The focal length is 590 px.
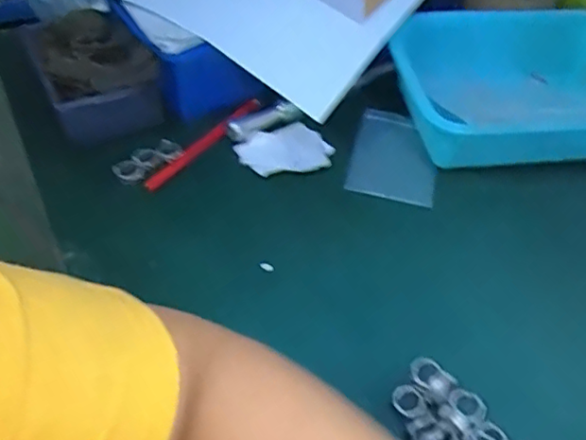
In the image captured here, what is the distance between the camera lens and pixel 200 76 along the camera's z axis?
57.7 centimetres

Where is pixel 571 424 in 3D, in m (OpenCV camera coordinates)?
(0.243, 0.178, 0.505)

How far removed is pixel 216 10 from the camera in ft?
3.426

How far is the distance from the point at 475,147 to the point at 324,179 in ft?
0.451

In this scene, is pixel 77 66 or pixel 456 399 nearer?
pixel 456 399

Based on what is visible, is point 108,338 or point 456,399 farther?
point 456,399

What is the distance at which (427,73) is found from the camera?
0.568 meters

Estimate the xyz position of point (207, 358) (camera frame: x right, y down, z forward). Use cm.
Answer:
(-3.6, 5.8, 24.8)

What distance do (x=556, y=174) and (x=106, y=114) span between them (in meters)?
0.426

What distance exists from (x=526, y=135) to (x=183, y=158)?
12.15 inches

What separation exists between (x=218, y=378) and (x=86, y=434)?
2.27 inches

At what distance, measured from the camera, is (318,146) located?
56.2cm

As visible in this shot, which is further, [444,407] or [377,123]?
[377,123]

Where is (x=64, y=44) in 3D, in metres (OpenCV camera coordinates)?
(-0.234, -0.180, 0.611)

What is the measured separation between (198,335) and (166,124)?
14.95 inches

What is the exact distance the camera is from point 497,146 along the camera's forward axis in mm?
512

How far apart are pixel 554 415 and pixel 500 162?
0.756ft

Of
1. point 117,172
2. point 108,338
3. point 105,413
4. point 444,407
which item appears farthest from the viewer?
point 117,172

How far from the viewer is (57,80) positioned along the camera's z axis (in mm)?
613

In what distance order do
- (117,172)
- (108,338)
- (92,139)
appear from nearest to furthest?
(108,338), (117,172), (92,139)

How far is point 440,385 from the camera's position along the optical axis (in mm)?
394

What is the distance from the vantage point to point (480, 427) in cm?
38.0

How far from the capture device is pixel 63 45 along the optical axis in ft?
2.007
